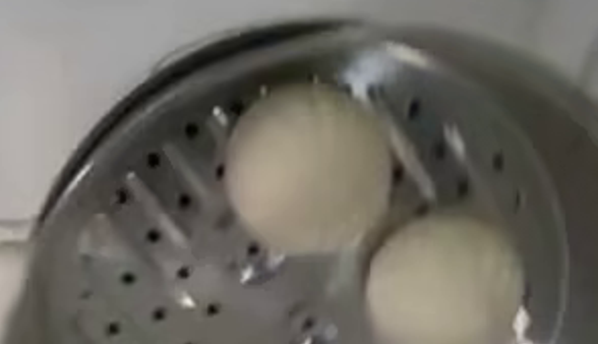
distance from pixel [464, 90] to pixel [198, 106], in millimeters? Digits only. 127
Locate the tray with one point. Don't guess: give skip if it isn't shown. [155, 255]
Not the pixel distance, the real one: how far is pixel [452, 151] from pixel [397, 115], in millimeters? Digits only. 35
